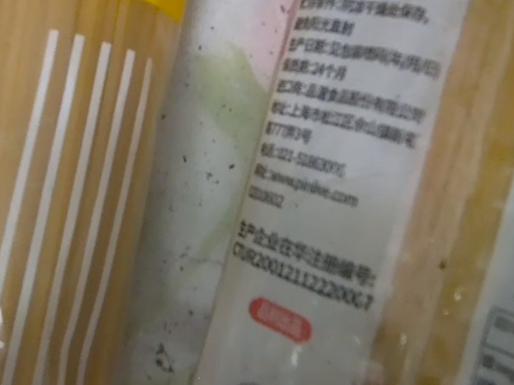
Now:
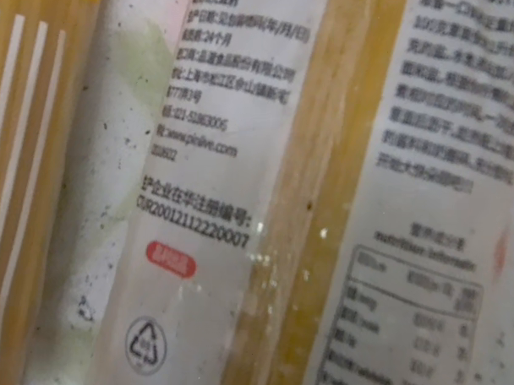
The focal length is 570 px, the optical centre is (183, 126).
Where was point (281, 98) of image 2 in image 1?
[408, 141]
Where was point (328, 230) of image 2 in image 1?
[462, 292]
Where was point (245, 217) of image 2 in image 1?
[369, 276]
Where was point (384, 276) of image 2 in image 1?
out of view
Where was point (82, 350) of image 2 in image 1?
out of view
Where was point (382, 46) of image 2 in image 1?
out of view
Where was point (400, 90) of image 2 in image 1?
out of view
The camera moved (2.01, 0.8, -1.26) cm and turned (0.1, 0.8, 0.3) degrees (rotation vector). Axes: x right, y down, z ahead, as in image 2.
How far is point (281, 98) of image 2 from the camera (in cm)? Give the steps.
In image 1: (408, 141)
Lens distortion: small
Without the rotation = (408, 141) rotated by (-0.1, -0.8, -0.3) degrees = (399, 141)
Disparity in x = 399 - 281 = 118 px
Pixels from centre = 399 - 183 = 216 px
Depth = (focal length · move right - pixels from centre · move ahead) / disparity = (570 · 2.01 - 216 · (-1.26)) / 118 = (1145.7 - (-272.16)) / 118 = 1417.86 / 118 = 12.0 cm
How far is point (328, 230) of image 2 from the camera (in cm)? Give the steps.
In image 1: (462, 292)
Lens distortion: small, but non-square pixels can throw off triangulation
Depth by eye ≈ 11.6 cm
